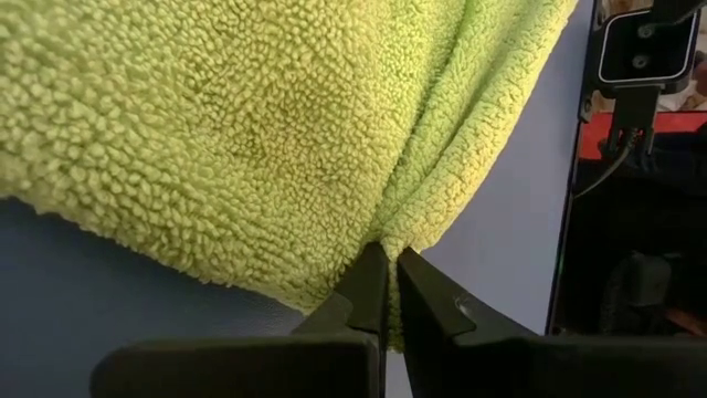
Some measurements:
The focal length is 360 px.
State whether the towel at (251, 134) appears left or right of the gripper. left
